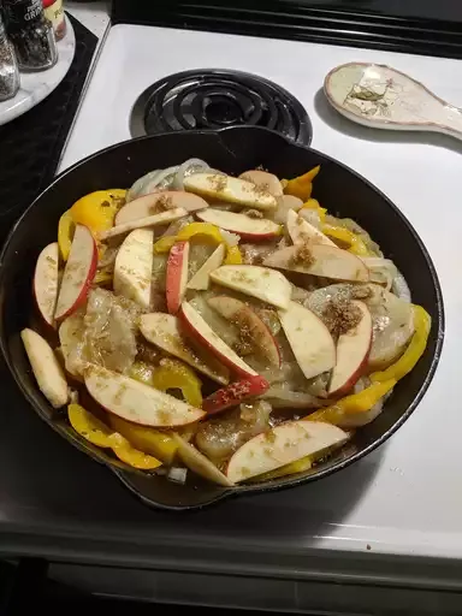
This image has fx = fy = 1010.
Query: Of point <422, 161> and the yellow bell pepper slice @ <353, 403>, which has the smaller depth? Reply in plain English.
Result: It's the yellow bell pepper slice @ <353, 403>.
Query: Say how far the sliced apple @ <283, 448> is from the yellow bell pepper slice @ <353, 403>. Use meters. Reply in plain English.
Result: 0.052 metres
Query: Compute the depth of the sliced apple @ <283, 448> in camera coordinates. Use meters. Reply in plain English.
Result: I'd say 0.590 metres.
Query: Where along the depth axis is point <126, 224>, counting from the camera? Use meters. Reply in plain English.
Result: Looks like 0.679 metres.
